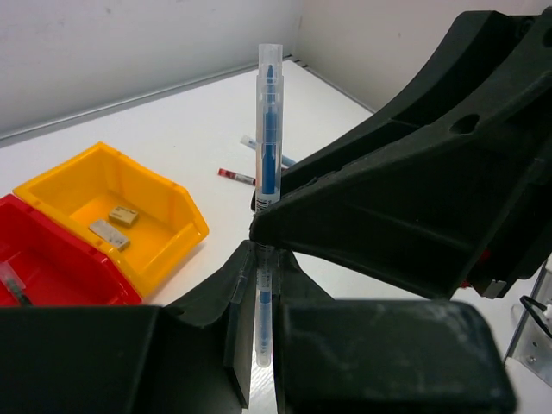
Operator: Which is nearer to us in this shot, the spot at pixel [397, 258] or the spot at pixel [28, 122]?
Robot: It looks like the spot at pixel [397, 258] is nearer.
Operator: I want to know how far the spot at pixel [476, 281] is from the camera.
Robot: Looks like 12.4 cm.
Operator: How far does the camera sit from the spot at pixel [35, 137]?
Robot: I'd estimate 51.9 cm.
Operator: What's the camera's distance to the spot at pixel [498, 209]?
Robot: Its depth is about 10.4 cm.
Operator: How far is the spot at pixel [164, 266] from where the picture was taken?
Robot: About 38.3 cm from the camera.
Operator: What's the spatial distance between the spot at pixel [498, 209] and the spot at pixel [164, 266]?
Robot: 34.8 cm or so.
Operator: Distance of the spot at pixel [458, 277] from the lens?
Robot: 11.8 cm or so.
